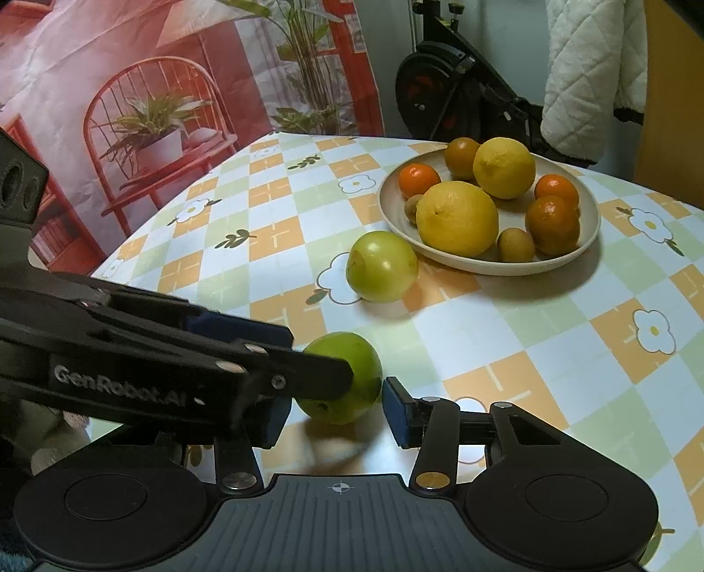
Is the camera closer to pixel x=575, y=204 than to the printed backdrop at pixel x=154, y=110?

yep

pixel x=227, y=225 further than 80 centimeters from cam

nope

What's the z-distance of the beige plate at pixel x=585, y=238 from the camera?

19.3 centimeters

